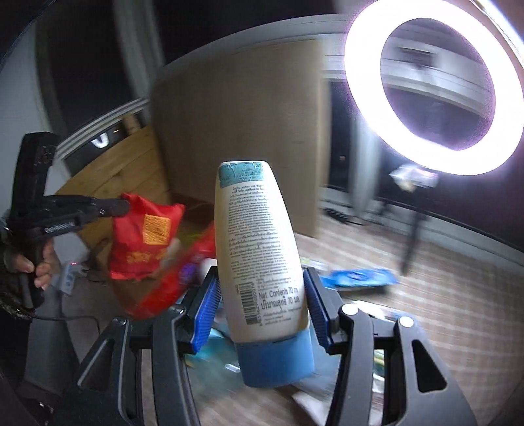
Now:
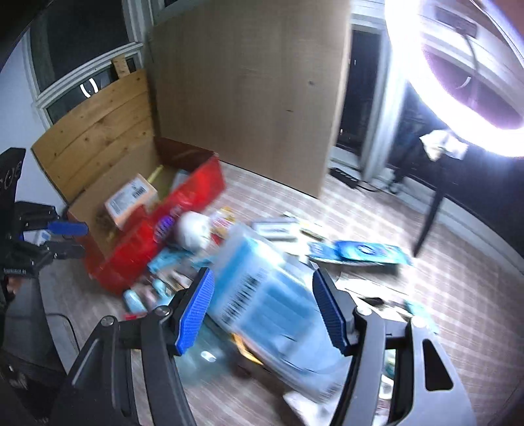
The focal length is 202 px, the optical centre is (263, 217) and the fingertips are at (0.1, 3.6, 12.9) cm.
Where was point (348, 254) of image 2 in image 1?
[341, 282]
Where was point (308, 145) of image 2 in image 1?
[300, 194]
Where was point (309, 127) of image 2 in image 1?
[300, 179]
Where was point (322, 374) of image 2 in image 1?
[324, 376]
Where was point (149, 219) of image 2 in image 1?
[173, 266]
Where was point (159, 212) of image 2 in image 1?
[181, 260]
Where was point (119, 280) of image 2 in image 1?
[151, 315]
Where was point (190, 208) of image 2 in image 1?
[208, 255]
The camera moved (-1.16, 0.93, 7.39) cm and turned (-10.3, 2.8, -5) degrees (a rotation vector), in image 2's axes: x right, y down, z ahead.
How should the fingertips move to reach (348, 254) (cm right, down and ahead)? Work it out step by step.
In image 1: (341, 282)
Lens distortion: small
Corrected for the turn = (341, 282) rotated by (10.3, -2.8, 5) degrees = (323, 249)
Disparity in x = 323 - 348 = -25 px
Pixels from centre = 323 - 263 = 60 px
Depth = (focal length * move right - pixels from centre * move ahead) / disparity = (202 * (-1.16) - 60 * 7.39) / (-25) = (-234.32 - 443.4) / (-25) = -677.72 / (-25) = 27.1 cm
Right of the camera ≈ 12.4 cm
Down from the camera ≈ 5.3 cm
From the fingertips = (right, down, depth) - fingertips = (12.4, 5.3, 27.1) - (0.1, 3.6, 12.9) = (12.3, 1.7, 14.2) cm
Between the fingers? no
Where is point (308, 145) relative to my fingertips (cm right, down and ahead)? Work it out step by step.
In image 1: (300, 194)
Lens distortion: too large to triangulate
Depth ≈ 32.7 cm
Right of the camera ≈ 7.8 cm
Down from the camera ≈ -12.6 cm
From the fingertips = (right, down, depth) - fingertips = (7.8, -12.6, 32.7) - (0.1, 3.6, 12.9) = (7.7, -16.2, 19.8) cm
Between the fingers? no
